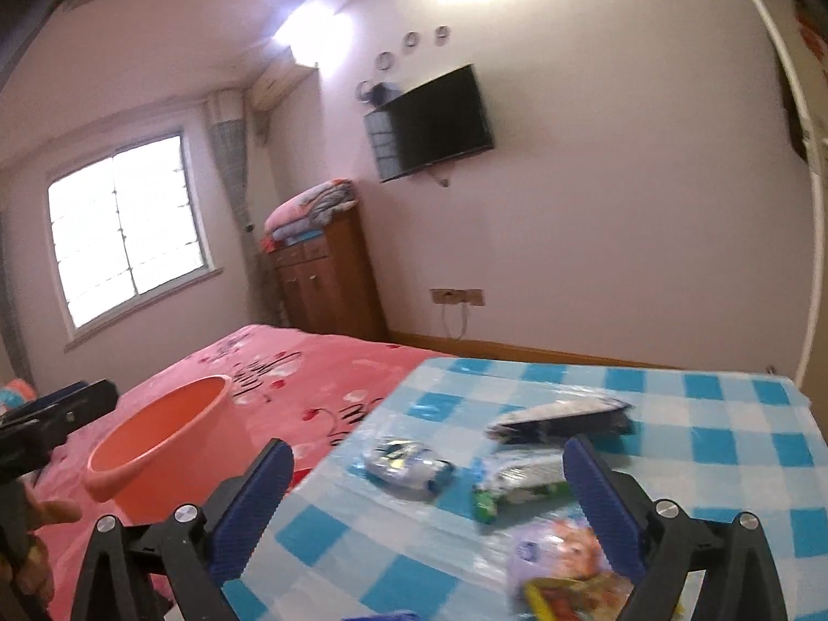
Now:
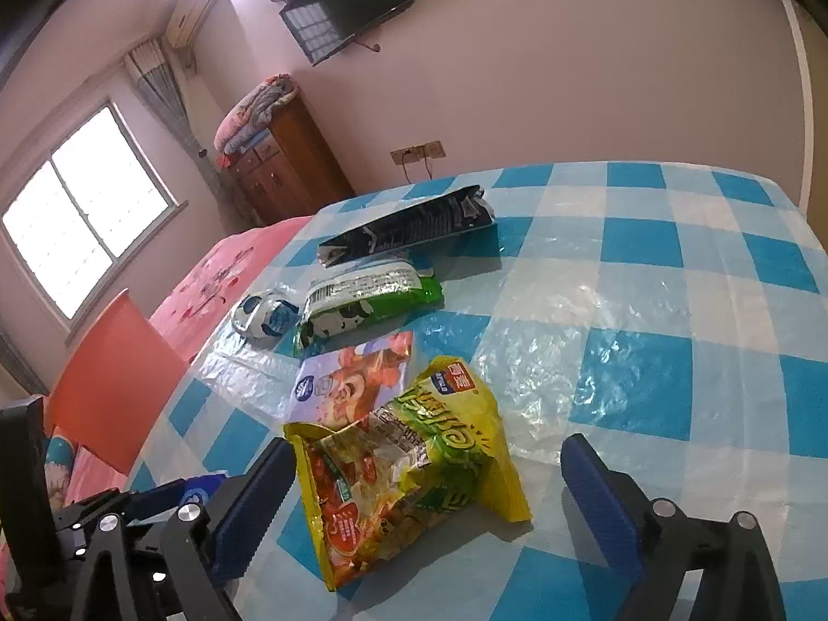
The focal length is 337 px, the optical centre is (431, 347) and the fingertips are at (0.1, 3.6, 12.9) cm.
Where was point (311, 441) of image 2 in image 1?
[549, 589]
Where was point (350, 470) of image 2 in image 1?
[594, 603]
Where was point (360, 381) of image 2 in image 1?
[582, 547]
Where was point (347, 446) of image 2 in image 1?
[597, 589]
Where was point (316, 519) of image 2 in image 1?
out of view
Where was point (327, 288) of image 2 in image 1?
[515, 468]
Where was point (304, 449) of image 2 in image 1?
[540, 594]
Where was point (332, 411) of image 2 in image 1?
[564, 568]
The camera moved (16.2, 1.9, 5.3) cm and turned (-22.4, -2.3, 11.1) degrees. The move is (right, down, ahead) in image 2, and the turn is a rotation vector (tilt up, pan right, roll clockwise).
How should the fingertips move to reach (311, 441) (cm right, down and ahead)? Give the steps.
In image 1: (549, 589)
Lens distortion: too large to triangulate
Depth ~ 15.0 cm
Right of the camera ~ -5.8 cm
Down from the camera ~ 4.5 cm
From the fingertips = (right, down, depth) - fingertips = (-5.8, 4.5, 15.0) - (0.1, 3.6, 12.9) = (-5.9, 0.9, 2.1) cm
Would the fingertips close on that exact spot? no
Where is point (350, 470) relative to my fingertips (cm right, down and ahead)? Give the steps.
In image 1: (594, 603)
Lens distortion: too large to triangulate
Depth ~ 13.1 cm
Right of the camera ~ -3.4 cm
Down from the camera ~ 5.2 cm
From the fingertips = (right, down, depth) - fingertips = (-3.4, 5.2, 13.1) - (0.1, 3.6, 12.9) = (-3.5, 1.6, 0.2) cm
Would the fingertips close on that exact spot? maybe
